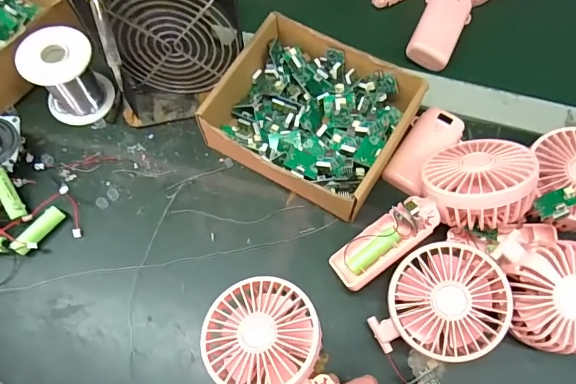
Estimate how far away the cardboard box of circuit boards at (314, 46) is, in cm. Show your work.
Endpoints: (231, 66), (393, 154)
Real size ≈ 17.6 cm
Size in pixels = √((393 − 231)² + (154 − 66)²) = 184 px
Focal length ≈ 430 px
Distance = focal length × real size / size in pixels = 430 × 17.6 / 184 = 41.1 cm
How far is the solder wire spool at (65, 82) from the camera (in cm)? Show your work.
Endpoints: (39, 28), (90, 124)
Real size ≈ 10.6 cm
Size in pixels = √((90 − 39)² + (124 − 28)²) = 109 px
Distance = focal length × real size / size in pixels = 430 × 10.6 / 109 = 41.8 cm
